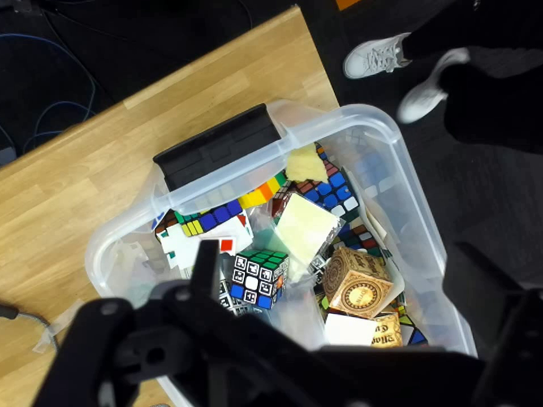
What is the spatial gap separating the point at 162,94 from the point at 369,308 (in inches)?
16.12

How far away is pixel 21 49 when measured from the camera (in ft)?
3.86

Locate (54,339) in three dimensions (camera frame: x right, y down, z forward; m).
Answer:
(-0.353, 0.222, 0.664)

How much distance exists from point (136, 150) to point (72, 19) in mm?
825

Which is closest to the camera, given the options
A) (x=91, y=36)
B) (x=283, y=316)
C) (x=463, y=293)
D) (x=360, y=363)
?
(x=360, y=363)

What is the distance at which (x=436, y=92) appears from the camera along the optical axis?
4.188ft

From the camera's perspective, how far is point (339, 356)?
0.10 meters

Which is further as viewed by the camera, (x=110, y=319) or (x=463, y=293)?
(x=463, y=293)

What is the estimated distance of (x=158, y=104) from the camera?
57.4 cm

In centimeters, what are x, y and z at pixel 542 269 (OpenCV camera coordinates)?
(112.1, 27.6, 175.4)

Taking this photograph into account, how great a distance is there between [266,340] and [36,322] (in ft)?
2.26

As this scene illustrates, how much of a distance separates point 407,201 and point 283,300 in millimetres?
262

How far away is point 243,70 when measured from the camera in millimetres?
584

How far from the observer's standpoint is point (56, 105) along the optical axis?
1.25 m

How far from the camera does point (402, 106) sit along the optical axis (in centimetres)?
136.8

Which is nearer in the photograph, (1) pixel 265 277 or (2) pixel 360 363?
(2) pixel 360 363

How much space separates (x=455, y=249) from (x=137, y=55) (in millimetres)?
1268

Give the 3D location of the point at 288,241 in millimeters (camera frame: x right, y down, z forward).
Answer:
(24, 52, 579)

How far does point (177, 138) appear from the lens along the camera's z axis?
0.59 meters

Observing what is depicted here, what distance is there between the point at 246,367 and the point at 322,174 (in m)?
0.48

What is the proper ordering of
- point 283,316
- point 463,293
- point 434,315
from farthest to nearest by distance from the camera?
point 283,316
point 434,315
point 463,293

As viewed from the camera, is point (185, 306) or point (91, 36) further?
point (91, 36)

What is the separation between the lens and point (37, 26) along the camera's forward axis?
1.16 metres
